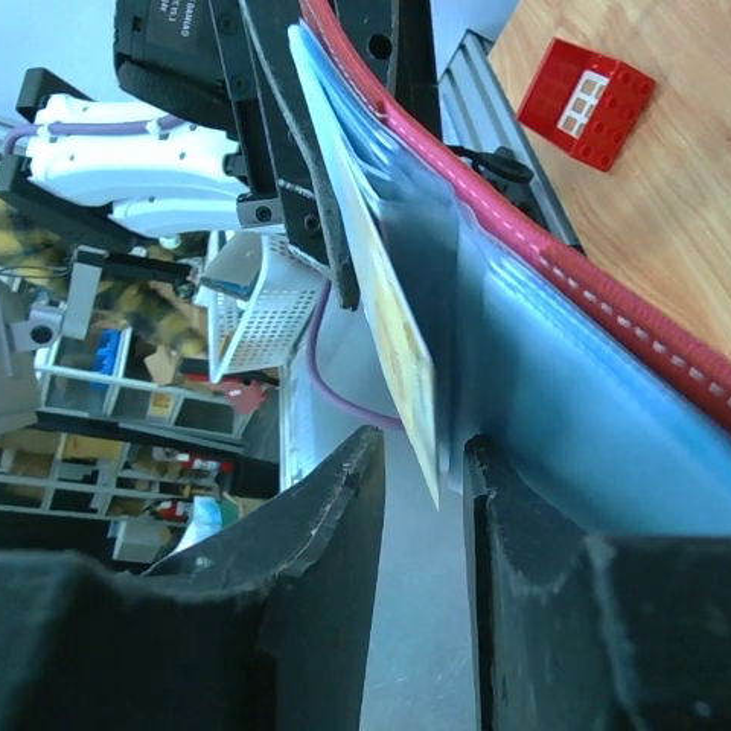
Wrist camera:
<question>Does the red ribbed block appear on the left or right relative to the tool tip?</question>
<answer>right</answer>
<question>Do we move right or left to line up with the card holder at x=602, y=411?</question>
<answer>right</answer>
<question>What's the remaining forward stroke to the red ribbed block? I need it in inches. Digits only.</question>
<answer>12.1</answer>
